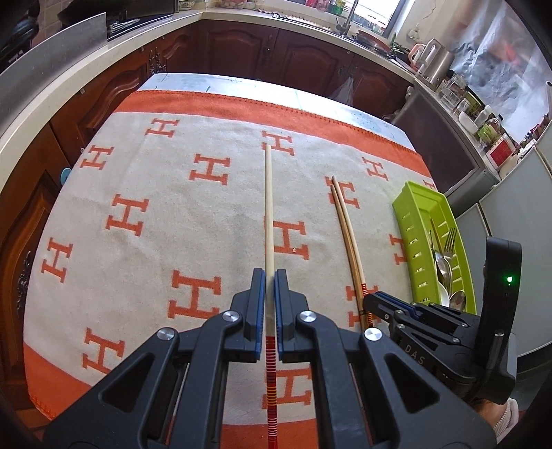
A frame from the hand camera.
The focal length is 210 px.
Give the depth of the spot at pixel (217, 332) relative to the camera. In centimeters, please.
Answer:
6.9
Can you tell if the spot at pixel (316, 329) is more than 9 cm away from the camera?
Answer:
no
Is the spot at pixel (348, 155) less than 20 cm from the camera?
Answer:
no
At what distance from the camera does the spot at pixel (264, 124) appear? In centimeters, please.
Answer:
31.3
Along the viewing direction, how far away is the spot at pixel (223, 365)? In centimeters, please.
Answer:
6.0
